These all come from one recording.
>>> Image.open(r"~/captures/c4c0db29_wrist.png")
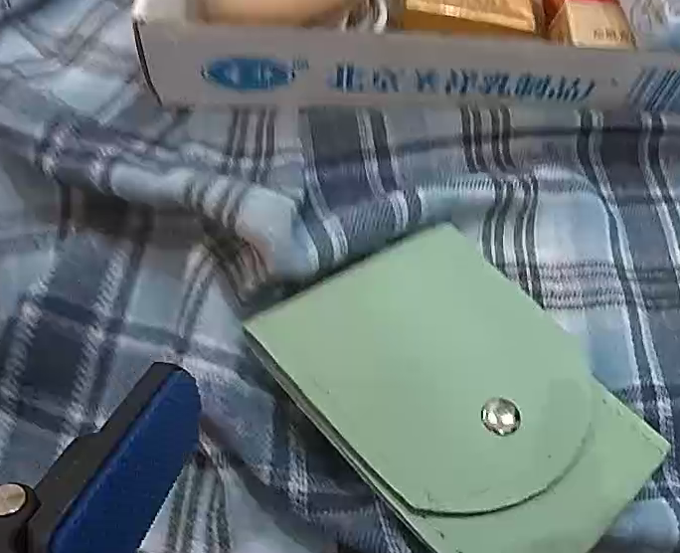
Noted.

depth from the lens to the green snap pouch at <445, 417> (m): 0.137
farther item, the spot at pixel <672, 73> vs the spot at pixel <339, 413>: spot at pixel <672, 73>
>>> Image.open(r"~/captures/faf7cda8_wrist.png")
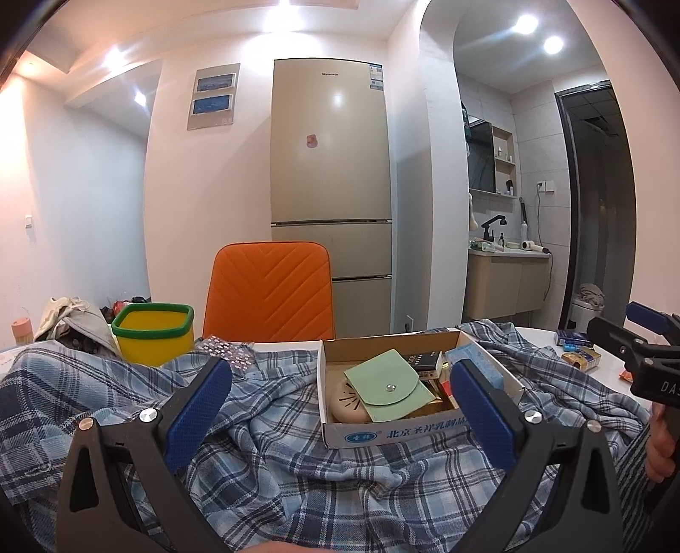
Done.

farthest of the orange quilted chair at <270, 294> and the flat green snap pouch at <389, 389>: orange quilted chair
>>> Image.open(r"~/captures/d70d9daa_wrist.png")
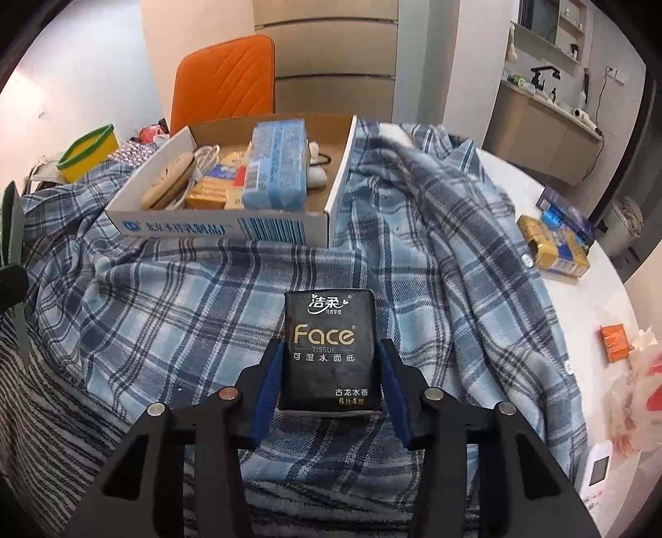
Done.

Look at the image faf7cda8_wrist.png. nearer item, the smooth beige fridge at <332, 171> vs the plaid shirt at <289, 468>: plaid shirt
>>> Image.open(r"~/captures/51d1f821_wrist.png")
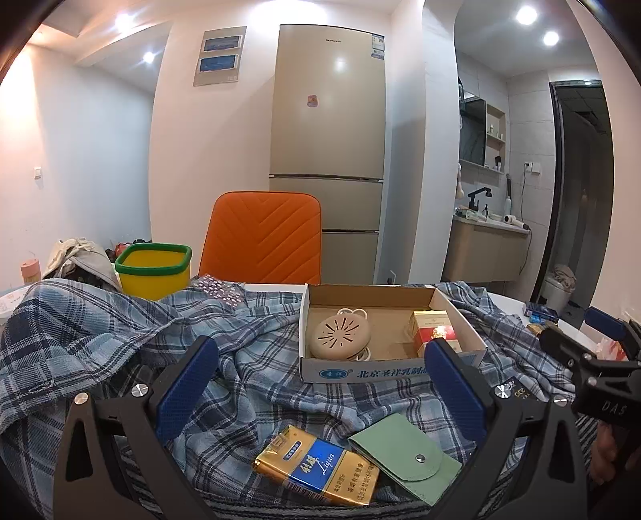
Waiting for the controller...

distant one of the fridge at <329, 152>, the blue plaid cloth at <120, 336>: fridge
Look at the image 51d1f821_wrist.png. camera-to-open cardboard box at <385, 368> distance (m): 0.248
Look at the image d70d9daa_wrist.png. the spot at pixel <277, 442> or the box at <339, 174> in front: spot at pixel <277, 442>
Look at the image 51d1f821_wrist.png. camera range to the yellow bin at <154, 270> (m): 0.320
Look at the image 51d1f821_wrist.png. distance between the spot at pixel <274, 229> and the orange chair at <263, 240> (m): 0.046
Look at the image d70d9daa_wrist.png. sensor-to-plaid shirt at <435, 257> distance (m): 0.178
